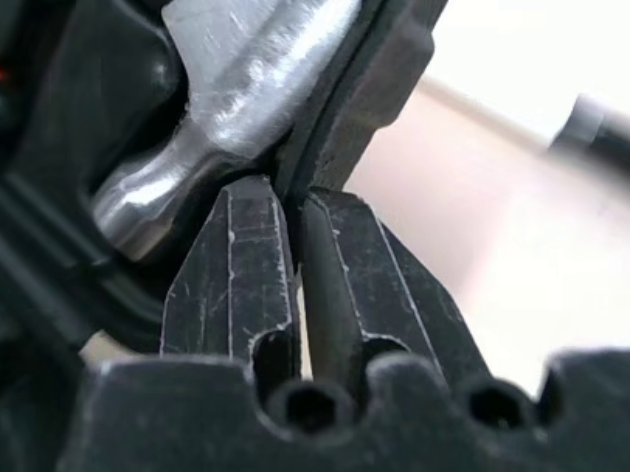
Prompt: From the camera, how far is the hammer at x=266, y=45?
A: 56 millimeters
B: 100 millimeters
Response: B

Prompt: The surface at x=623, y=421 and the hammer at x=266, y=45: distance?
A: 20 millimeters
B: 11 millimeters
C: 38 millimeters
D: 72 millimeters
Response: D

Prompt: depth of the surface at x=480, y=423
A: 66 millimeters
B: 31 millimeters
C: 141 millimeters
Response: A

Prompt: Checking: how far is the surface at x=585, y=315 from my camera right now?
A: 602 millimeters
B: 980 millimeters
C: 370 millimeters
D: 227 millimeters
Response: D

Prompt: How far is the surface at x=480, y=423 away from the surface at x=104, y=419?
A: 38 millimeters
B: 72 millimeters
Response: A

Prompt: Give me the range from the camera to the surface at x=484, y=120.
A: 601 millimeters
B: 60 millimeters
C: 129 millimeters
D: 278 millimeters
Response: D

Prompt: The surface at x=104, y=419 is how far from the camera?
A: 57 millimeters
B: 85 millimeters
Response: A

